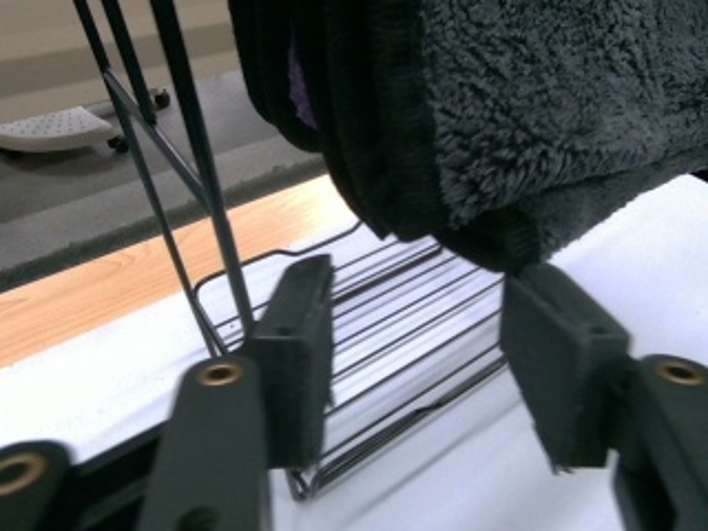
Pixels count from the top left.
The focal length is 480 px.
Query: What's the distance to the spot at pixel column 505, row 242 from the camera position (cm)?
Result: About 10.6 cm.
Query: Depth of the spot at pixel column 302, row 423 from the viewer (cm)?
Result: Close to 7.8 cm.
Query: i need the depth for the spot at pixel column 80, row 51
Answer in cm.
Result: Maybe 113.9 cm.
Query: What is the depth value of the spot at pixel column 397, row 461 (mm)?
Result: 270 mm from the camera.
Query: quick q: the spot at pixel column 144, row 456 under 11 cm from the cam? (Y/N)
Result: Y.
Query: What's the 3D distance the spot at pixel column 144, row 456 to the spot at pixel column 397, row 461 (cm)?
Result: Roughly 22.7 cm in a straight line.
